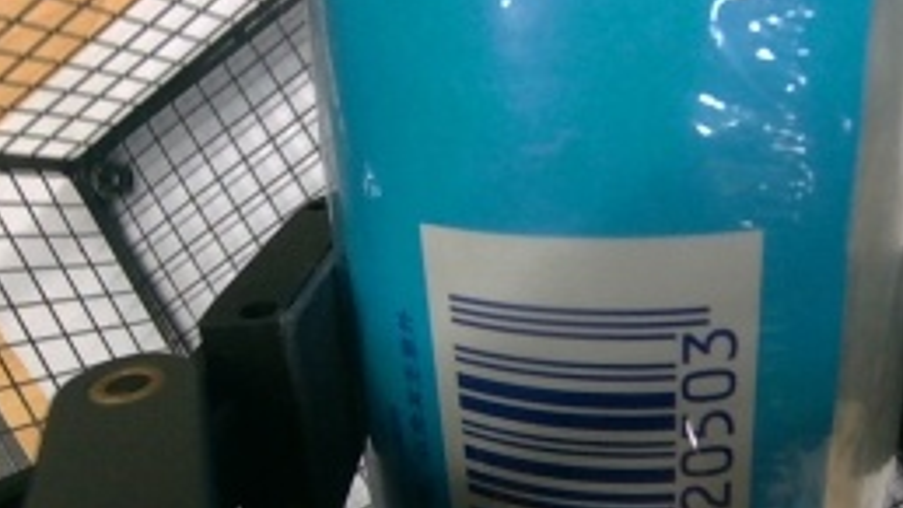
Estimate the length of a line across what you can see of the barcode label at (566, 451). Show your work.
True span: about 2.9 cm
Endpoints: (446, 451), (750, 451)
Span in pixels = 750 - 446 = 304 px
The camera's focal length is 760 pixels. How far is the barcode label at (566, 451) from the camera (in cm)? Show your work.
Depth = focal length * true span / span in pixels = 760 * 2.9 / 304 = 7.2 cm
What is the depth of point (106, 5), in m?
0.28
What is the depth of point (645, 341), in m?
0.07
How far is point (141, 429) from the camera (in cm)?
6.5
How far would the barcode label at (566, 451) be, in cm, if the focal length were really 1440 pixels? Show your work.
Depth = focal length * true span / span in pixels = 1440 * 2.9 / 304 = 13.7 cm
